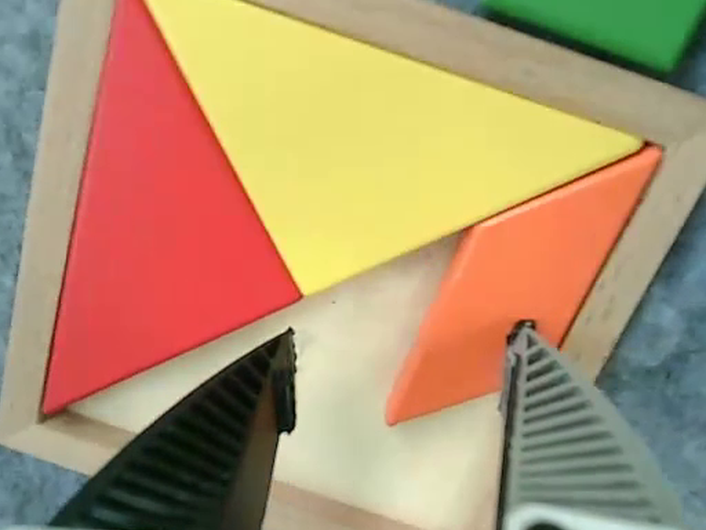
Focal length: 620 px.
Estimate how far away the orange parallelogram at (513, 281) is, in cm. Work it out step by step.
True size ~ 2.7 cm
Opposite edges: (456, 250), (575, 315)
Size in pixels = sqrt((575 - 456)**2 + (315 - 250)**2) = 136 px
Depth = focal length * true size / size in pixels = 620 * 2.7 / 136 = 12.3 cm
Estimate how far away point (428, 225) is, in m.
0.12
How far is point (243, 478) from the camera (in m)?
0.09
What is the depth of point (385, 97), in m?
0.11
